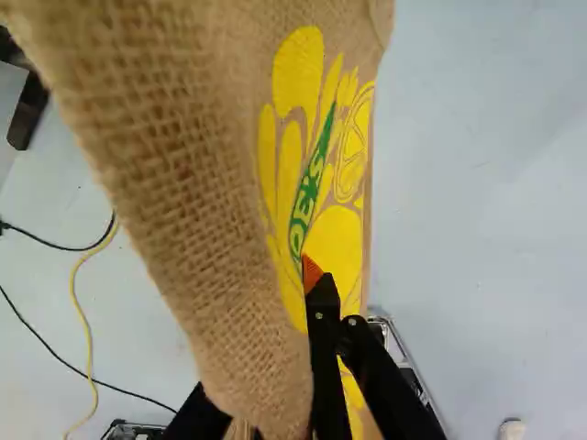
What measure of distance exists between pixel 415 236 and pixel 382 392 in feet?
2.81

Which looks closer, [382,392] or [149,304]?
[382,392]

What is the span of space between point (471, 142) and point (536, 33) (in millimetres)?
380

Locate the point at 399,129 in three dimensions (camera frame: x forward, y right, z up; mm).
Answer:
(760, 337, 349)

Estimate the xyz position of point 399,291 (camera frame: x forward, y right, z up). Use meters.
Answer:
(0.907, 0.400, -0.252)

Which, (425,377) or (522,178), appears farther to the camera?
(425,377)

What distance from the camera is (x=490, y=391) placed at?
990mm

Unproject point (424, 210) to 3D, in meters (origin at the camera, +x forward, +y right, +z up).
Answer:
(0.822, 0.456, 0.073)

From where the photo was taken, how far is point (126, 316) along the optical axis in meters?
1.03

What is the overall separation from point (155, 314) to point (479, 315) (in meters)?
1.43

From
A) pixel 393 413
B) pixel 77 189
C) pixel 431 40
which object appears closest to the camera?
pixel 393 413

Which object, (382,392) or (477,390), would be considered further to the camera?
(477,390)

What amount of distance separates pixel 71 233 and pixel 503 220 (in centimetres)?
177.4

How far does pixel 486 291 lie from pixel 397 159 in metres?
0.65

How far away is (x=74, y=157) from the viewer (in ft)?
2.82

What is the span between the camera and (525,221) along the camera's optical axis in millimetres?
803

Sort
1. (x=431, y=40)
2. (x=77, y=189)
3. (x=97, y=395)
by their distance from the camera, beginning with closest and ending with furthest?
1. (x=431, y=40)
2. (x=77, y=189)
3. (x=97, y=395)

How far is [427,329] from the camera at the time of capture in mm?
938

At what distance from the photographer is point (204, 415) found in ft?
0.28

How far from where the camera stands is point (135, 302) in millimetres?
1009

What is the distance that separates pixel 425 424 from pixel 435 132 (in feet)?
2.92

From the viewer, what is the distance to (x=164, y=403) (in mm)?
1159

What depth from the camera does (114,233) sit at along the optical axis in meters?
0.93
